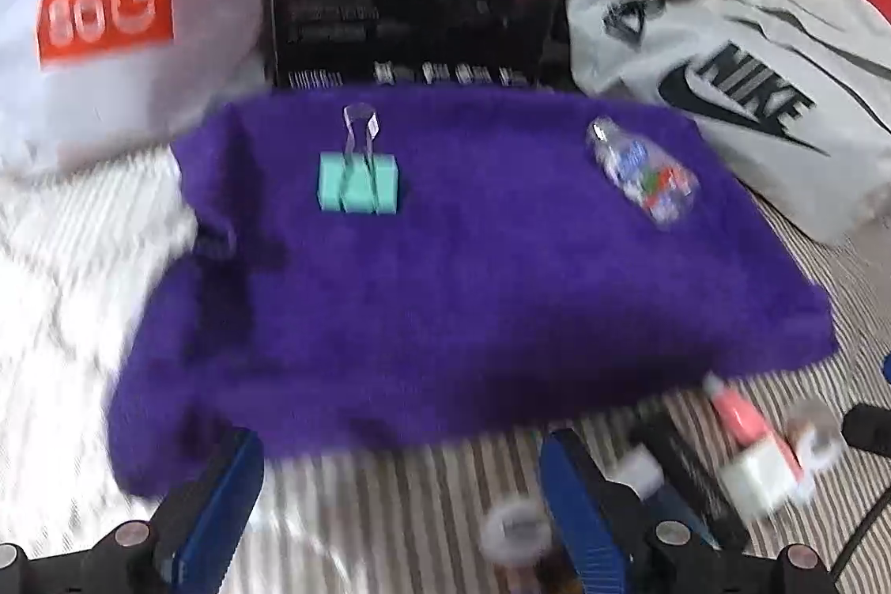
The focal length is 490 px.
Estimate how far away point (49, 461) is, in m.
0.169
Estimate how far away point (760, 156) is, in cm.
28.2
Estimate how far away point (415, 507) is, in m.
0.174
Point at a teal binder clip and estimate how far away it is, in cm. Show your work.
Position in the image: (354, 183)
Edges: (320, 156), (394, 160)
Size in the image = √((394 − 320)² + (160 − 156)²) = 74 px
Real size ≈ 4.1 cm
Distance = focal length × real size / size in the image = 490 × 4.1 / 74 = 27.1 cm
